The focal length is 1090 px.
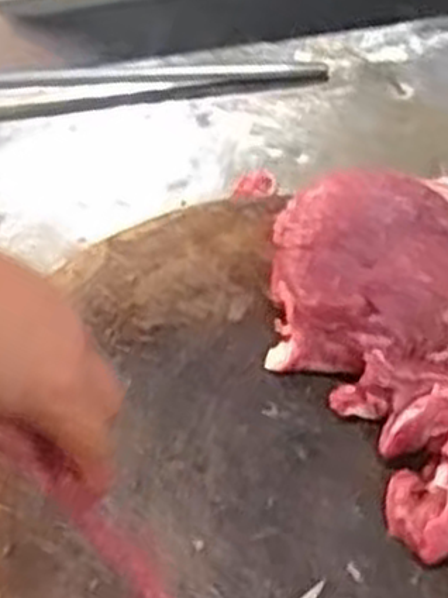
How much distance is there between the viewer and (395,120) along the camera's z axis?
30.43 inches

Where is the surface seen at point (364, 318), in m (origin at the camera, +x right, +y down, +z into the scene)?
(0.069, 0.010, 0.541)

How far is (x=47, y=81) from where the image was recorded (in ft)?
2.564

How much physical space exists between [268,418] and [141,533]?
8.8cm

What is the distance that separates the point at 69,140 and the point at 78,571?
1.185 ft

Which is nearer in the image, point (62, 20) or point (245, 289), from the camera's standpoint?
point (245, 289)

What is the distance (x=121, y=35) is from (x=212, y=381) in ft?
1.289

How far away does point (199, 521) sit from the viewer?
51.2cm

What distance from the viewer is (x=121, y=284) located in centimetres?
59.8

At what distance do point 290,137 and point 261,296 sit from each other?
20.1cm

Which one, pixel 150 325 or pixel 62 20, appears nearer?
pixel 150 325

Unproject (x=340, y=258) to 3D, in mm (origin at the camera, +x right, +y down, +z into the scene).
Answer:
(58, -20, 550)

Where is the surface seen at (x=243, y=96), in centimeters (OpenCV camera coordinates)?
(1.3, -14.3, 78.7)

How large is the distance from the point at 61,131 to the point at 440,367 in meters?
0.344

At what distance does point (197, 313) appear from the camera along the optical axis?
0.587 meters

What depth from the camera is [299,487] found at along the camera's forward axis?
0.526 meters

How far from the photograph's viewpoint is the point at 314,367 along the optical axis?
1.832ft

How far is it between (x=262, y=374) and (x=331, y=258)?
6.9 centimetres

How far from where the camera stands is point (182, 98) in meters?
0.783

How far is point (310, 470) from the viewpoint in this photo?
0.532 m
